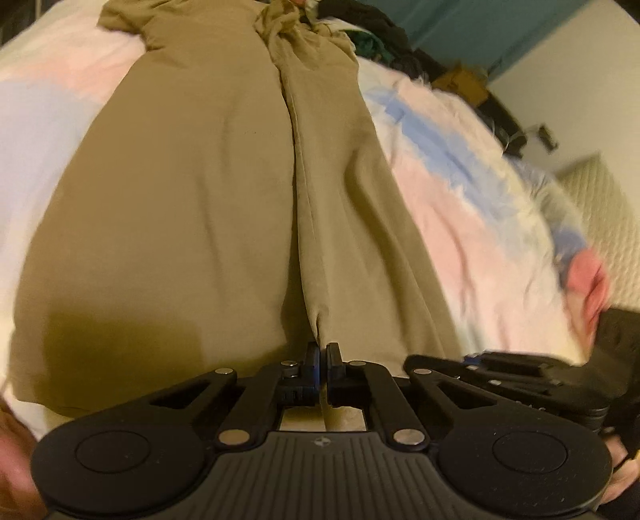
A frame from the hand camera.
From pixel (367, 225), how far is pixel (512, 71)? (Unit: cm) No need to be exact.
221 centimeters

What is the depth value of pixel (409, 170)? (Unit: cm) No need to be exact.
41 centimeters

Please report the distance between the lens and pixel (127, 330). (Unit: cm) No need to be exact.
14 centimeters

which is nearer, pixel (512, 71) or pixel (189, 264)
pixel (189, 264)

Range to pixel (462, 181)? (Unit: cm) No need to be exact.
52 centimeters

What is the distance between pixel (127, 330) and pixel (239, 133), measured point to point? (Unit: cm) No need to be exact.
19 centimeters

